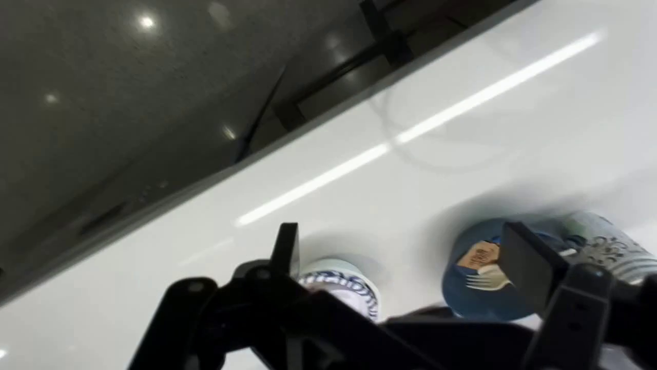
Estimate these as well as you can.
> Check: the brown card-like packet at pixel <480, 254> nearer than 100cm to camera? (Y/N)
Y
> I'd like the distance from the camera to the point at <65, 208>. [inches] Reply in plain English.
From the viewpoint of this photo, the point at <65, 208> is 68.9in away.
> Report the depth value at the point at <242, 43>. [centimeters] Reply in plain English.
The depth of the point at <242, 43> is 133.4cm.
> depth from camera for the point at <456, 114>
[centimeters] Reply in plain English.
The z-distance from the camera to the point at <456, 114> is 45.6cm.
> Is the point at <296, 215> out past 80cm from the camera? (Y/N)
N
